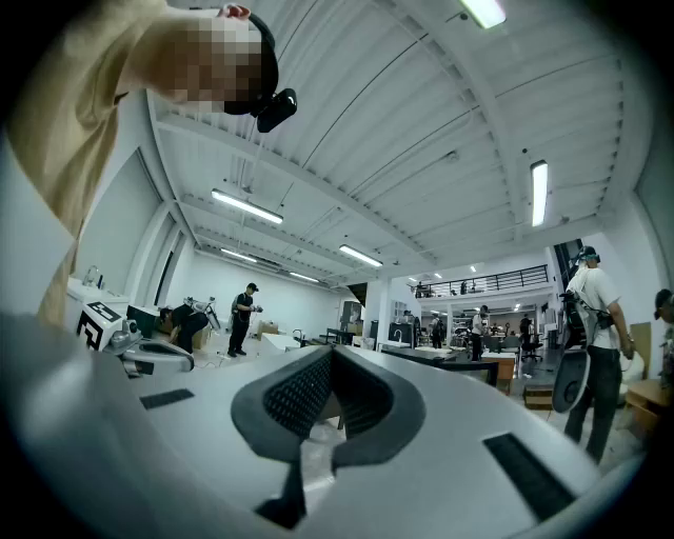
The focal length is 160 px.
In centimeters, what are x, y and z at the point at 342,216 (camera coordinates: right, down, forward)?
(13.7, -94.3, 280.2)

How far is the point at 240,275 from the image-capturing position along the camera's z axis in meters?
5.52

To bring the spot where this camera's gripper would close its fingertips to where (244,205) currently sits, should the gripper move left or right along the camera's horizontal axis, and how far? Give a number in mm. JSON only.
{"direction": "left", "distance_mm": 1469}

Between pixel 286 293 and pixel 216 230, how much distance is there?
3229 millimetres

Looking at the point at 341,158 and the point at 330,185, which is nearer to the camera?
the point at 341,158

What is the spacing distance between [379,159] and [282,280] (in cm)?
516.4

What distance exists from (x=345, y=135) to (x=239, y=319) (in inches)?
154.66

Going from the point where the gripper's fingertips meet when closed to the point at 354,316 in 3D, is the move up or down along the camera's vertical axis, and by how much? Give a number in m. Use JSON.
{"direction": "down", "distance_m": 1.606}

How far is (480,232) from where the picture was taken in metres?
2.36

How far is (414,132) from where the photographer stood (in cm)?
121.7

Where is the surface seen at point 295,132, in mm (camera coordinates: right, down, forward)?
(-442, -1515, 1426)

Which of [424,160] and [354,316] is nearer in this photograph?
[424,160]

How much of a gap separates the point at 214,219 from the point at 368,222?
155.61 inches

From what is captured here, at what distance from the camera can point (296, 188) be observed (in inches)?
90.81

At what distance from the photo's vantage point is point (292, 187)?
2296 mm

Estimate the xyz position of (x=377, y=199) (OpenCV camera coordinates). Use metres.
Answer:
(0.643, -1.048, 2.270)

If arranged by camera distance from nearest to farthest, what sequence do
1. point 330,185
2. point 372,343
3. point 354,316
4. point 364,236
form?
point 330,185 → point 364,236 → point 372,343 → point 354,316

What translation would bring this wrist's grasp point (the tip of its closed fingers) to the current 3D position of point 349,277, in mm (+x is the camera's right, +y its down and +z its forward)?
(485, 262, 5360)

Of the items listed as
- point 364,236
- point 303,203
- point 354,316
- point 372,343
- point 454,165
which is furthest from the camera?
point 354,316

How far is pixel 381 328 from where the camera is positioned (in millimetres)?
4469

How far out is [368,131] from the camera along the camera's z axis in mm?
1326

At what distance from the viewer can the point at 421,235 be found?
2.92 metres

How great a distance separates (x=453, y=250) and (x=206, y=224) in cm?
663.5

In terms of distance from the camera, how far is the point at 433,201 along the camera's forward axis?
2.05 meters

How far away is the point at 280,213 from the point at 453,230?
131.53 inches

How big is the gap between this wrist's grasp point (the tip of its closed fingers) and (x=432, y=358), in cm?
94.0

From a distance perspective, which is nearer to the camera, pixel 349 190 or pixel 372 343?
pixel 349 190
